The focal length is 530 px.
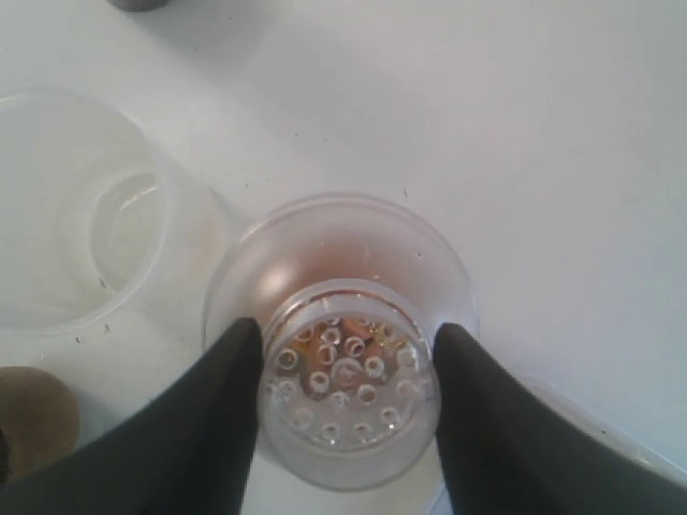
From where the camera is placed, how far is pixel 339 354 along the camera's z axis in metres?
0.13

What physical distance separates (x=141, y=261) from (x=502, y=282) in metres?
0.23

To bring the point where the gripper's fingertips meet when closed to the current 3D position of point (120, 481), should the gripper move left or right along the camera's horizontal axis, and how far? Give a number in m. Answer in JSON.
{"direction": "left", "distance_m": 0.027}

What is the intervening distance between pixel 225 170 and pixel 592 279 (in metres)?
0.25

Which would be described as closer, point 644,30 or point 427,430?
point 427,430

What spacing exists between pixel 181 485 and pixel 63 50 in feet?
1.19

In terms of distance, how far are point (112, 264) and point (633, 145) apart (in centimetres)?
34.5

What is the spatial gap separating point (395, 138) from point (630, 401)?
0.727 feet

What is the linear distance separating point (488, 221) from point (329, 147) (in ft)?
0.38

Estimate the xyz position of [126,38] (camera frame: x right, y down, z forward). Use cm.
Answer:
(-14.3, -13.0, 35.4)

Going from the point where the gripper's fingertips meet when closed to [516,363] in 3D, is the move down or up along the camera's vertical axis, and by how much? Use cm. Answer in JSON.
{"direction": "down", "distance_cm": 4.8}

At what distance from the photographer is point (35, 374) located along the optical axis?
1.034ft

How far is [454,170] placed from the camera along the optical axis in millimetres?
347

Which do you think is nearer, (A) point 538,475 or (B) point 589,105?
(A) point 538,475

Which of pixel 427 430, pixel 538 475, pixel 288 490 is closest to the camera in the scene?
pixel 538 475

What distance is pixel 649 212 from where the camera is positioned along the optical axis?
1.135 feet

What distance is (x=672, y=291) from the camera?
34.1cm

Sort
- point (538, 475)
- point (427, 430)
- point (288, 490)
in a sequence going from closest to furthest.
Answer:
point (538, 475), point (427, 430), point (288, 490)

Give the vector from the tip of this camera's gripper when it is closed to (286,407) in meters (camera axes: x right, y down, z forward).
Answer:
(-0.015, 0.007, 0.005)

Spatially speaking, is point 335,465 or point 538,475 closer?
point 538,475

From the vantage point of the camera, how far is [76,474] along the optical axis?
0.06m

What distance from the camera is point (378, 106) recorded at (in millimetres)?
351

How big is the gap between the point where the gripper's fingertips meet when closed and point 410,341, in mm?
17

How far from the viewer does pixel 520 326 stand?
13.25 inches

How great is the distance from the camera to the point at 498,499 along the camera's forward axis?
0.08 m

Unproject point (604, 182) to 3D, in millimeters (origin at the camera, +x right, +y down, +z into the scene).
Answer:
(171, -33, 348)

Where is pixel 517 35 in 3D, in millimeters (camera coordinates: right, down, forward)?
(118, -132, 357)
